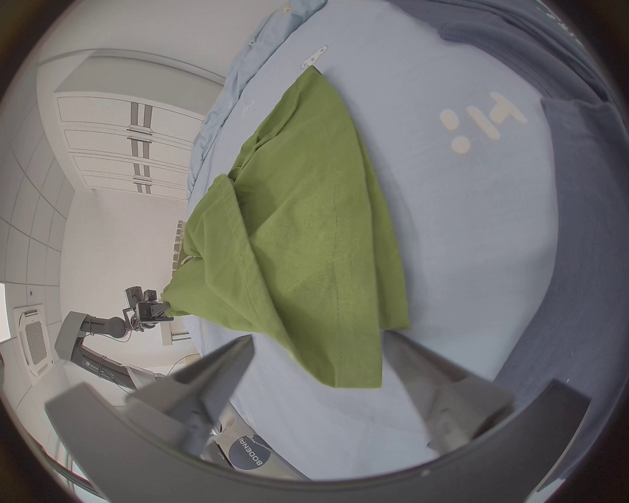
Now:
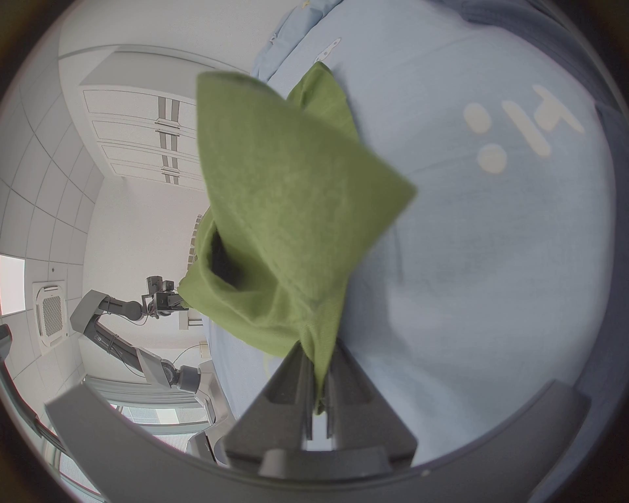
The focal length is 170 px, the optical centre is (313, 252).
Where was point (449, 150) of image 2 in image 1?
[433, 141]
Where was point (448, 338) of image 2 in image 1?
[453, 265]
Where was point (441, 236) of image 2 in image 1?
[434, 197]
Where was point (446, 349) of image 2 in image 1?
[453, 274]
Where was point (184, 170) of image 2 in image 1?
[156, 178]
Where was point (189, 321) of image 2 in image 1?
[172, 336]
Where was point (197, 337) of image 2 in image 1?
[183, 352]
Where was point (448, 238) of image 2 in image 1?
[439, 198]
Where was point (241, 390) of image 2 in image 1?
[251, 388]
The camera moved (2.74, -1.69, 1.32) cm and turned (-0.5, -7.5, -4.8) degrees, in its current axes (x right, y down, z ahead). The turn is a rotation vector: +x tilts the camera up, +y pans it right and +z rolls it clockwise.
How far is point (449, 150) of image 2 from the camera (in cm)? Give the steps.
Same point in image 1: (433, 141)
Lens distortion: too large to triangulate
Depth by eye ≈ 4.7 cm
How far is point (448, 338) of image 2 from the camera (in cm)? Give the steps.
Same point in image 1: (453, 265)
Lens distortion: too large to triangulate
Depth by eye ≈ 4.3 cm
